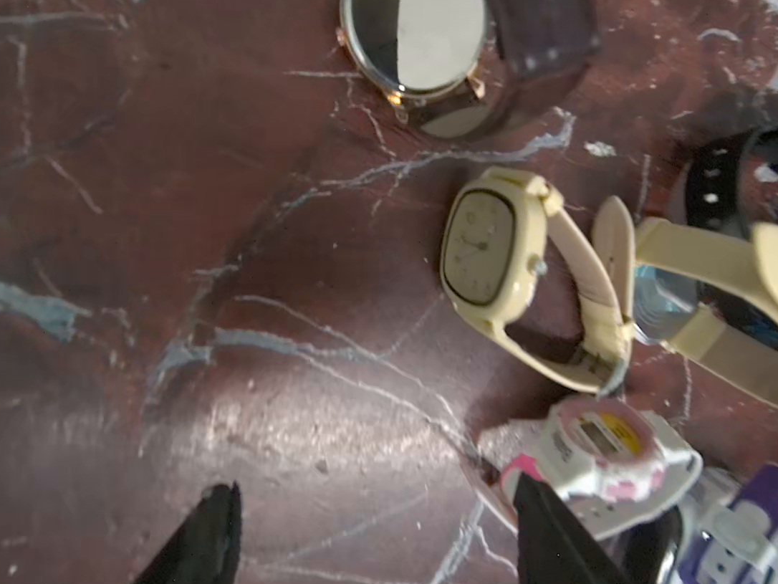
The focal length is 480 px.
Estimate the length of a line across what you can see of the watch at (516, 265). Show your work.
Real span ≈ 7.4 cm
Opposite edges: (466, 184), (596, 392)
Span in pixels = √((596 − 466)² + (392 − 184)²) = 245 px
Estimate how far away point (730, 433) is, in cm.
18.8
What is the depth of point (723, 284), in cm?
12.2
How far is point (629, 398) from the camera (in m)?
0.17
